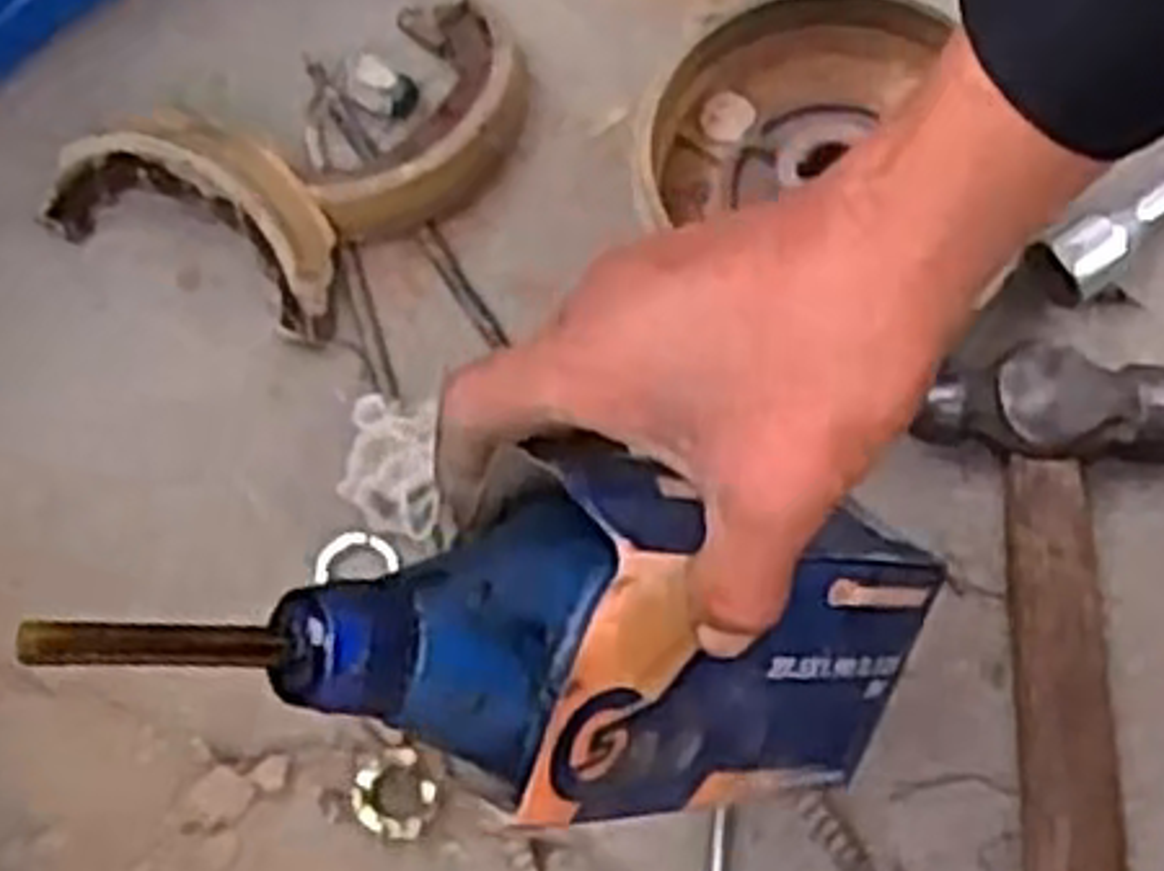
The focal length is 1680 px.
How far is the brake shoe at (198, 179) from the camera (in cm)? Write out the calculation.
Opposite edges: (64, 150), (340, 269)
Actual size across the line of sight ≈ 11.0 cm
Size in pixels = √((340 − 64)² + (269 − 150)²) = 301 px
Distance from the camera = focal length × actual size ÷ size in pixels = 1680 × 11.0 ÷ 301 = 61.4 cm
